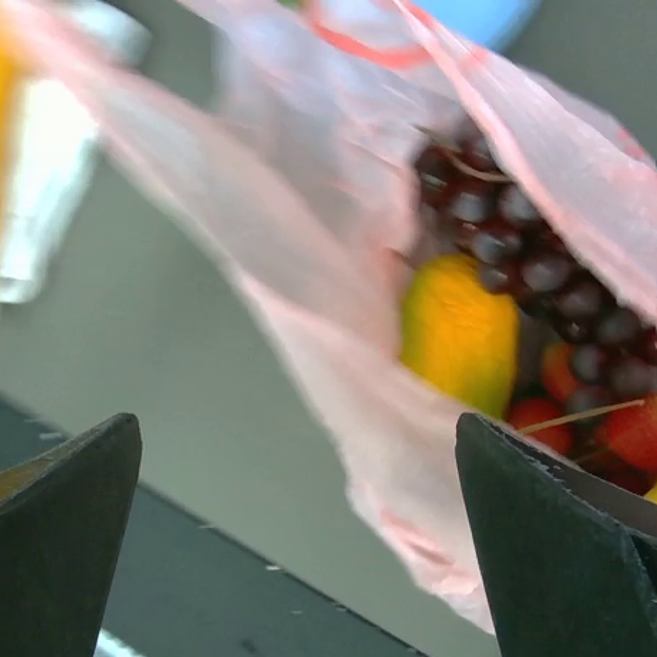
Would the NumPy slice img[:, :img.shape[1] // 2] include the part of the light blue plate at (491, 29)?
Answer:
No
Which side edge of the frame is the yellow lemon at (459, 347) farthest from: right or left?
Answer:
Left
If a marble started at the light blue plate at (491, 29) and rolled straight toward the right edge of the photo, would it cross the photo's centre line?
Answer:
No
